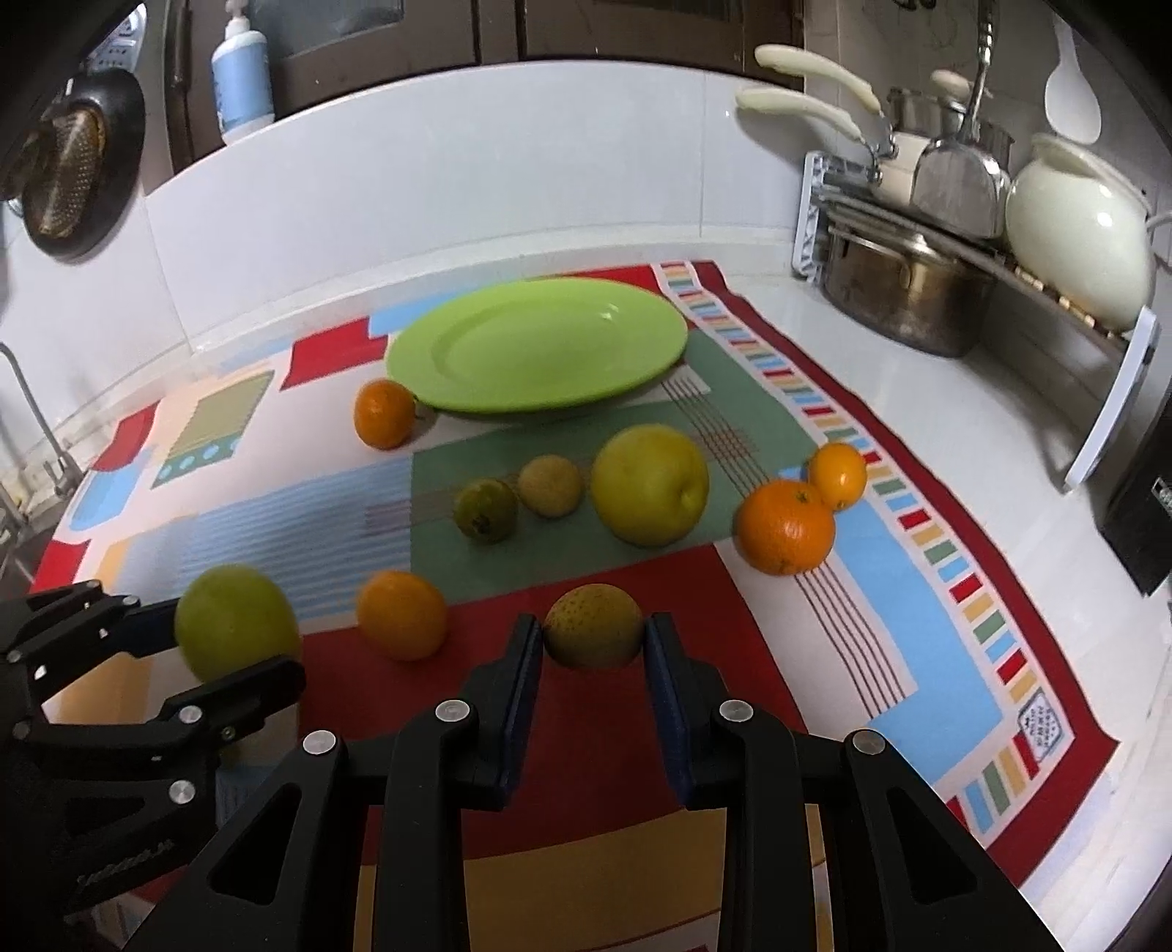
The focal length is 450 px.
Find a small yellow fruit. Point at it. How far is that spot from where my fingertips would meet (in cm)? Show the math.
Where the fingertips would meet: pixel (596, 628), depth ≈ 12.9 cm
Small yellow fruit: pixel (592, 626), depth ≈ 11.3 cm
Forward = object depth - fingertip depth = 11.3 - 12.9 = -1.6 cm
Right of the fingertips ≈ -0.1 cm
Down from the fingertips ≈ -0.5 cm
Distance = √(forward² + right² + down²) = √((-1.6)² + (-0.1)² + (-0.5)²) = 1.7 cm
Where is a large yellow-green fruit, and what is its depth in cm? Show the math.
Pixel: (649, 477)
Edge pixels: (649, 424), (649, 546)
Span in the image = 546 - 424 = 122 px
Actual span ≈ 4.9 cm
Depth = focal length · actual span / span in the image = 450 · 4.9 / 122 = 18.1 cm
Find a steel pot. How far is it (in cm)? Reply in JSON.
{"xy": [897, 285], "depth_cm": 31.7}
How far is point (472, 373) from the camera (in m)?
0.297
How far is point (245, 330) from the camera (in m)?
0.345
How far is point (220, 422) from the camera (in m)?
0.296
